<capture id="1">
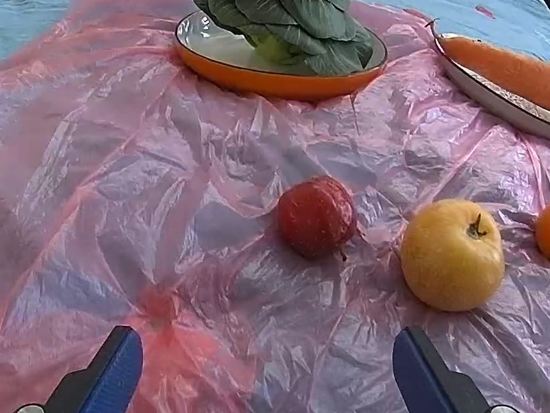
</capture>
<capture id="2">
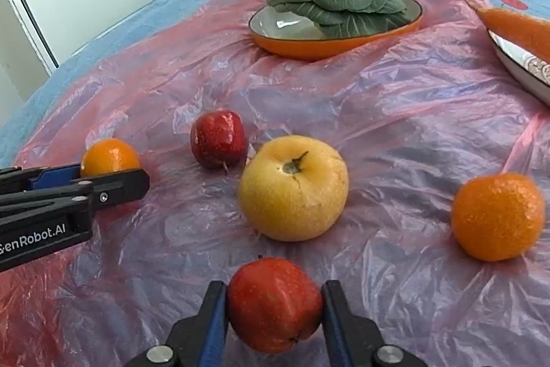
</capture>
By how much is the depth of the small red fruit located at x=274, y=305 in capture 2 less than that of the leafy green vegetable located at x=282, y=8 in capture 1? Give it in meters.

0.148 metres

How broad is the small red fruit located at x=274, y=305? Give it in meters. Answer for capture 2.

about 0.033 metres

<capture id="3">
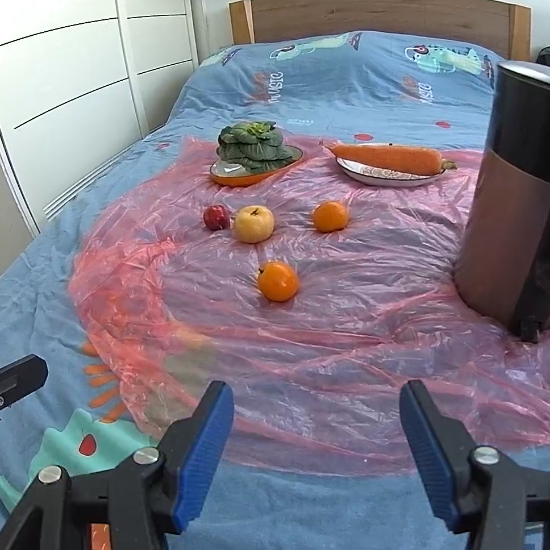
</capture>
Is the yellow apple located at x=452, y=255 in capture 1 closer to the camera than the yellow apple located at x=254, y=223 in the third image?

yes

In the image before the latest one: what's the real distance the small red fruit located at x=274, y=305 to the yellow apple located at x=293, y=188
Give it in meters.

about 0.058 metres

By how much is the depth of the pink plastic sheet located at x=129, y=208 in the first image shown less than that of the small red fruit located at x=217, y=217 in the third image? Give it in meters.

0.291 metres

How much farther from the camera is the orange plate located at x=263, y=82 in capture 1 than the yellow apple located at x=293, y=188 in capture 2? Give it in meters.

0.106 metres

